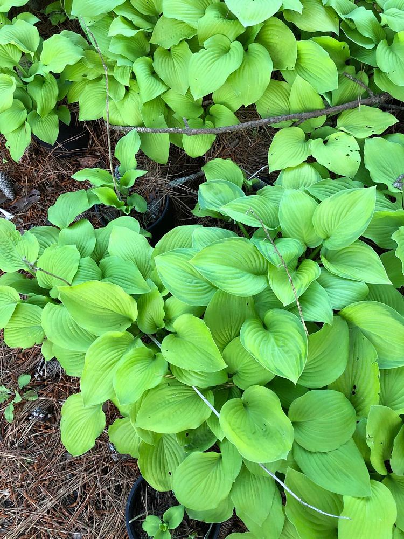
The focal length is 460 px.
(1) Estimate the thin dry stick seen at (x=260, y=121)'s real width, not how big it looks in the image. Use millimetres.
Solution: My estimate is 15 millimetres.
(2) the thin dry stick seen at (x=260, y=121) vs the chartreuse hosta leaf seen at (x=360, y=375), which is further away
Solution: The thin dry stick is the farther one.
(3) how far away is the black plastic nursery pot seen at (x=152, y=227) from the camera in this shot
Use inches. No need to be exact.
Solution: Roughly 44 inches.
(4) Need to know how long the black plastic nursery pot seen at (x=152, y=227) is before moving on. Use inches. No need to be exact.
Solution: It measures roughly 8 inches.
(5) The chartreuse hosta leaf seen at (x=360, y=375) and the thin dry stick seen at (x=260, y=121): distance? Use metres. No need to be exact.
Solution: Approximately 0.59 metres.
